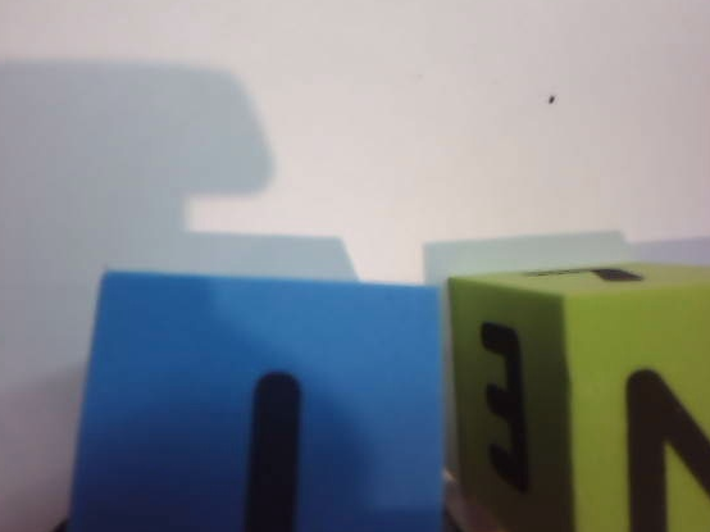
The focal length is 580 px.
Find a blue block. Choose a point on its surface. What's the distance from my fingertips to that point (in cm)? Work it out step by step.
Where the fingertips would meet: at (266, 493), depth ≈ 9.5 cm
Blue block: at (191, 480), depth ≈ 7.5 cm
Forward = object depth − fingertip depth = 7.5 − 9.5 = -2.0 cm
Right of the fingertips ≈ -0.8 cm
Down from the fingertips ≈ -1.0 cm
Straight-line distance = √(forward² + right² + down²) = √((-2.0)² + (-0.8)² + (-1.0)²) = 2.4 cm
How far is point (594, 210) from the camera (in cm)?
14.0
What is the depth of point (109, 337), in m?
0.079
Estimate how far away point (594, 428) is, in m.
0.087
